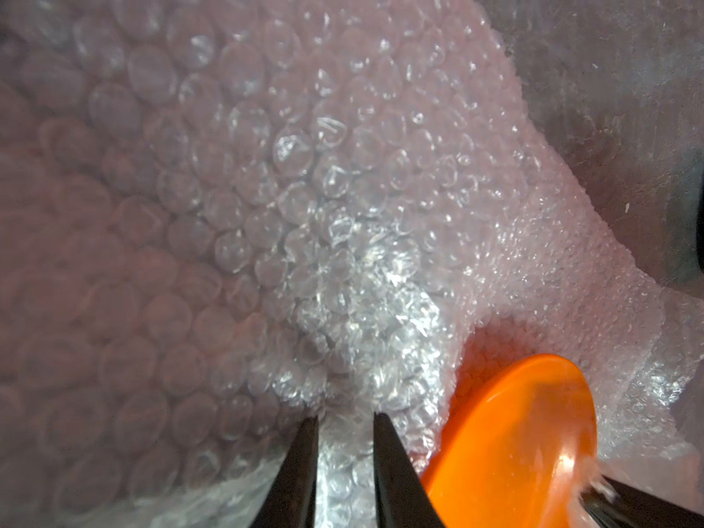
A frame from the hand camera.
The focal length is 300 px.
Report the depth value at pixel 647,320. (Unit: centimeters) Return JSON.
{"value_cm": 24.8}
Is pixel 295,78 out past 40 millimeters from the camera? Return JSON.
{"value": true}
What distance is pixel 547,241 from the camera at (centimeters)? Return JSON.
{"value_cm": 15.4}
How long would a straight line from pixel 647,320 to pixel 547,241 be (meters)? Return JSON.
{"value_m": 0.178}
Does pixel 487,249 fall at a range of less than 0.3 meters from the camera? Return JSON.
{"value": true}
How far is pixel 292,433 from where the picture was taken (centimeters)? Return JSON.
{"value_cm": 9.5}
